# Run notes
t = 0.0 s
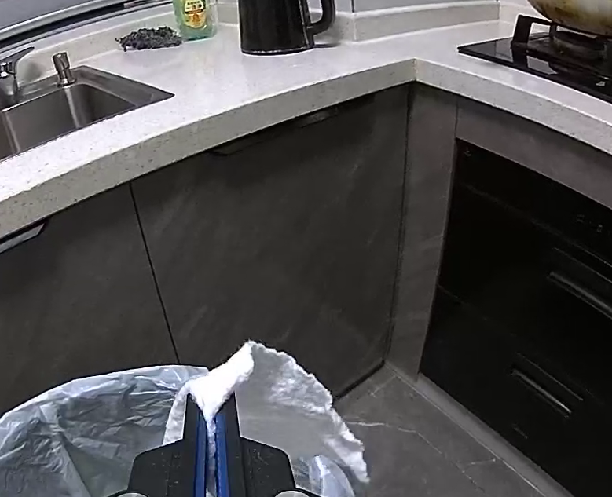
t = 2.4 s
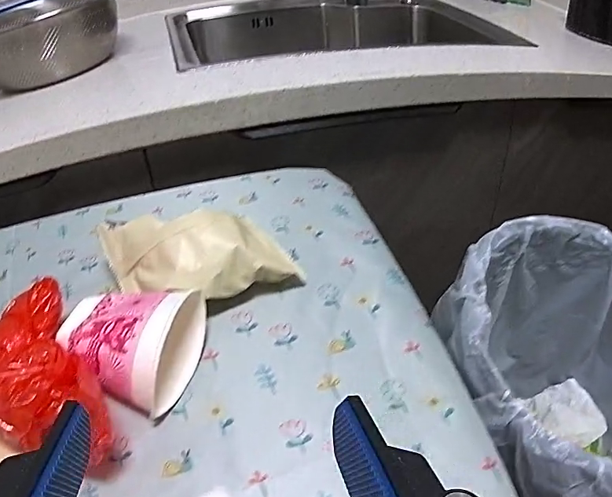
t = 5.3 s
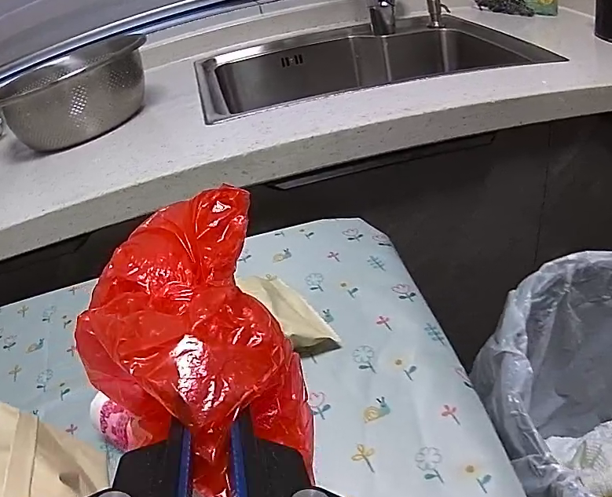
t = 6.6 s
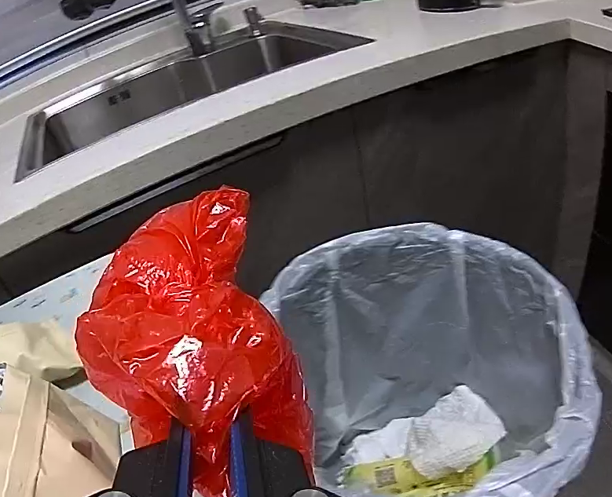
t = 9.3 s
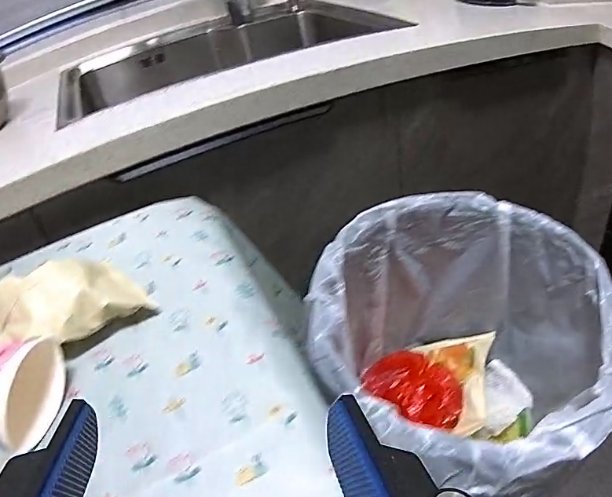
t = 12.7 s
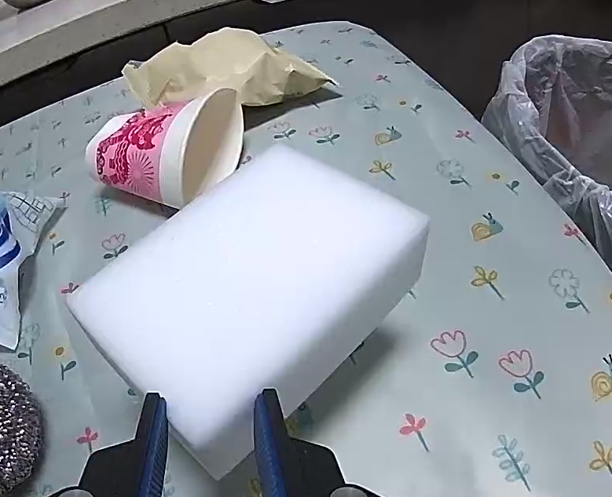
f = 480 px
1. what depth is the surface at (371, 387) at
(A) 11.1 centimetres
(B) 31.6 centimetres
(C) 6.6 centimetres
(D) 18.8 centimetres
D
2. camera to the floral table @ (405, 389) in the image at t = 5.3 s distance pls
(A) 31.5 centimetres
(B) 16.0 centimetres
A
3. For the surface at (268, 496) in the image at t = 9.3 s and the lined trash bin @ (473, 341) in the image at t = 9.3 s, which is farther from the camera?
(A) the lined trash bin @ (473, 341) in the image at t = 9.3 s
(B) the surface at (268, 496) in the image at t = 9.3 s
A
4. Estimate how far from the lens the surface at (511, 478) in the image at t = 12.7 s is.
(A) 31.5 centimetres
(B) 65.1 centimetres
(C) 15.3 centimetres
C
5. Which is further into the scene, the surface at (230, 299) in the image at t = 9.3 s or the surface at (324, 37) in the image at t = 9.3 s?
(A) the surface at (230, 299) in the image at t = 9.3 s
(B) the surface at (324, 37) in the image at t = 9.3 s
B
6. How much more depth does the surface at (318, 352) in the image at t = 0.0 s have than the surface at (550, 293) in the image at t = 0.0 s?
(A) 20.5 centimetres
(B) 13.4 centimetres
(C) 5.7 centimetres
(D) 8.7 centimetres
A
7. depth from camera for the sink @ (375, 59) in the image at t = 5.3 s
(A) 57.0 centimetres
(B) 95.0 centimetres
B
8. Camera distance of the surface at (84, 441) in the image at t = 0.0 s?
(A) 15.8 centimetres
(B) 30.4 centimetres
B
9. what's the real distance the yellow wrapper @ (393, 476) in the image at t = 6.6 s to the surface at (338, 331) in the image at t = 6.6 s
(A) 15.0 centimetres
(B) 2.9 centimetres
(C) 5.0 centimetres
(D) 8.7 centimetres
A
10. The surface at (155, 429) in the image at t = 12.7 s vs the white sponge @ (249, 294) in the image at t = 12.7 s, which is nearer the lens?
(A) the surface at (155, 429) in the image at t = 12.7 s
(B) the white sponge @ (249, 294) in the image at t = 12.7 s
A
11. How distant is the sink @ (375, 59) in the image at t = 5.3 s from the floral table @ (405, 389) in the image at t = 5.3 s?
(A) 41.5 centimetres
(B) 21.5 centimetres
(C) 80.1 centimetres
C
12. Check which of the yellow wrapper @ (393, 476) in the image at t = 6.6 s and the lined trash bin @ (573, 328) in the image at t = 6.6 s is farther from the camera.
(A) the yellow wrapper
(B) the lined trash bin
A
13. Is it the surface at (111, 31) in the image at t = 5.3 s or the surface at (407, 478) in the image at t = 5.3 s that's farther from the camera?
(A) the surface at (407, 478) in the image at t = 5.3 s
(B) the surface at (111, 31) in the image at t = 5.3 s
B
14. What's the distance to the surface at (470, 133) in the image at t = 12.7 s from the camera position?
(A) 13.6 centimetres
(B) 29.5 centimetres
B
